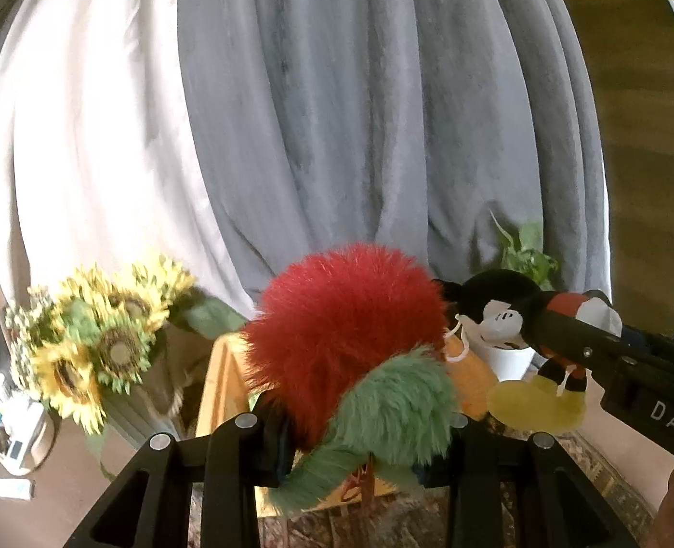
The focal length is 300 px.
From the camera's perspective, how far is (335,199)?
0.416 m

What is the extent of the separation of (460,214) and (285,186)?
0.945 feet

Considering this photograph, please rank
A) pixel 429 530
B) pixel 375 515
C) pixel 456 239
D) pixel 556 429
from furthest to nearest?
1. pixel 456 239
2. pixel 375 515
3. pixel 429 530
4. pixel 556 429

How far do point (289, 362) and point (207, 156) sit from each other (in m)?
0.424

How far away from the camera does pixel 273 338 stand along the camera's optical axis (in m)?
0.087

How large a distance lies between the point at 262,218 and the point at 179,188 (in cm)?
14.5

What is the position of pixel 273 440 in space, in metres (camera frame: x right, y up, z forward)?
(-0.018, -0.046, 0.072)

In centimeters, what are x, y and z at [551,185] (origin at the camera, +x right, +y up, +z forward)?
(33.8, 14.6, 36.3)

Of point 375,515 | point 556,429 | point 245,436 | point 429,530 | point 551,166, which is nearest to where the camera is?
point 245,436

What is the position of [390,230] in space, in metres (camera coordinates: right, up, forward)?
(0.074, 0.061, 0.406)

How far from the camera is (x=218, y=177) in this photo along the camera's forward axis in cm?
40.4

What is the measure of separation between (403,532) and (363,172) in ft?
1.562

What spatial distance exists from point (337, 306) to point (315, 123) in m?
0.346

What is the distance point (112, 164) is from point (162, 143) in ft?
0.274

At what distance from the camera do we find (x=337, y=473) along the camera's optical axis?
2.60 inches

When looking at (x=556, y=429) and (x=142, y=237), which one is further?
(x=142, y=237)

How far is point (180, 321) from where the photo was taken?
0.348 meters

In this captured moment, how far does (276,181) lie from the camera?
0.369 metres

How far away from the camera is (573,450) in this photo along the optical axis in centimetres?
26.1

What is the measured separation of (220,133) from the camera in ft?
1.179

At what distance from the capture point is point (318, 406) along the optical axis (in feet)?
0.244

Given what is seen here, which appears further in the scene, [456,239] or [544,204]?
[456,239]
